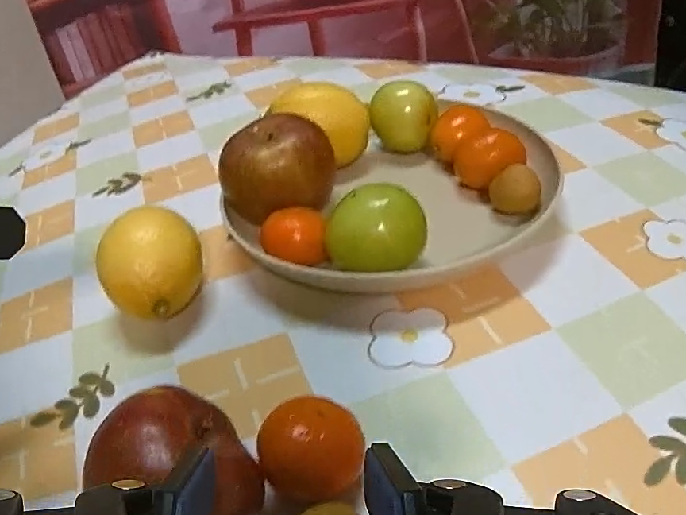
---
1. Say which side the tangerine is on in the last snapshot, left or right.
right
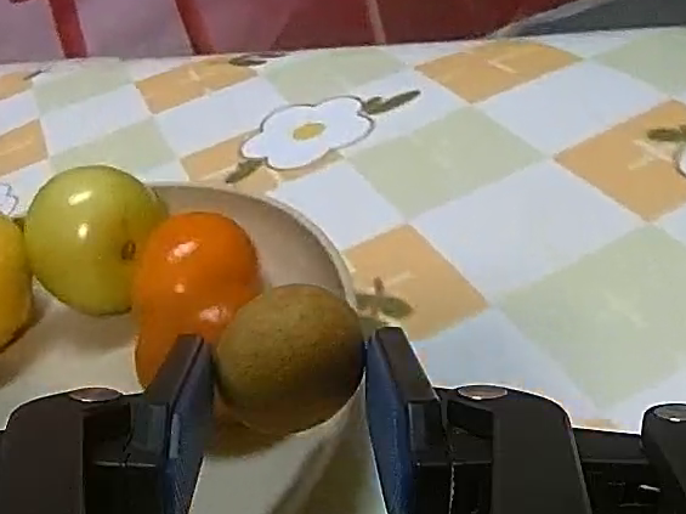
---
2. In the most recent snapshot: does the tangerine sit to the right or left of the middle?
left
